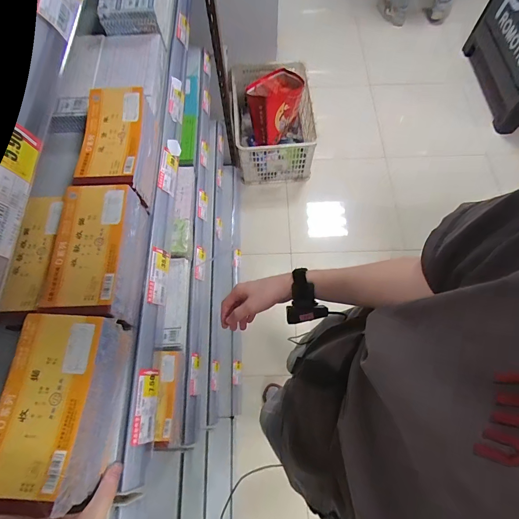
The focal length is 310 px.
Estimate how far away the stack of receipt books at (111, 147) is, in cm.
48.6
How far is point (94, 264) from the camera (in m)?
0.381
